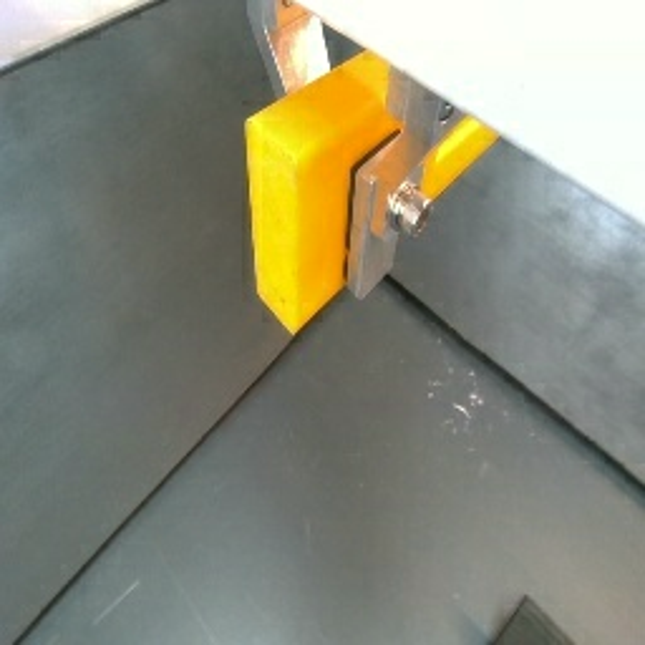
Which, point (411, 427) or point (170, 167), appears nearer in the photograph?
point (170, 167)

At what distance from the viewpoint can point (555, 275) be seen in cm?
30.2

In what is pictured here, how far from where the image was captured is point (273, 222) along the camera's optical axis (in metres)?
0.11

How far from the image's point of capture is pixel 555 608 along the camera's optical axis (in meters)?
0.25

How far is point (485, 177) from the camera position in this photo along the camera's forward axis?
12.84 inches

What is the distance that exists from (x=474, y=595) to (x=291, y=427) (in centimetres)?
15.0

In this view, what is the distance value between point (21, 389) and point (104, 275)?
2.67 inches

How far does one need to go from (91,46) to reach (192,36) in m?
0.07

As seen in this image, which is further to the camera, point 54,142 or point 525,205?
point 525,205

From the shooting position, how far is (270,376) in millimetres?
324

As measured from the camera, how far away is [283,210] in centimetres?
11.0

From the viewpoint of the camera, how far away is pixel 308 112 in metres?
0.11

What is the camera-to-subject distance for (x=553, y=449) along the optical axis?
0.30 meters

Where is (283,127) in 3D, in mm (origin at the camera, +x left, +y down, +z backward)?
(8, -40, -106)

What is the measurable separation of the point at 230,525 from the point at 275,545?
0.03 m

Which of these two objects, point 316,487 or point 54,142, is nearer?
point 54,142

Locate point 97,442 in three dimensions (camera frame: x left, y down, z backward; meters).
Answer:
(0.140, 0.056, -0.251)

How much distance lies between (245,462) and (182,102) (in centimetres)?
19.9

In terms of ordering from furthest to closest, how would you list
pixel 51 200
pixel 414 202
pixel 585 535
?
pixel 585 535
pixel 51 200
pixel 414 202

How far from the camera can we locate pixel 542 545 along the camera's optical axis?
0.27 m

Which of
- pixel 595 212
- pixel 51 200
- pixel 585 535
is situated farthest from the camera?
pixel 595 212

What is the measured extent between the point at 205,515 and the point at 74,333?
0.405 ft

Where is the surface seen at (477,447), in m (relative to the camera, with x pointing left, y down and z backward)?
(-0.123, 0.070, -0.298)
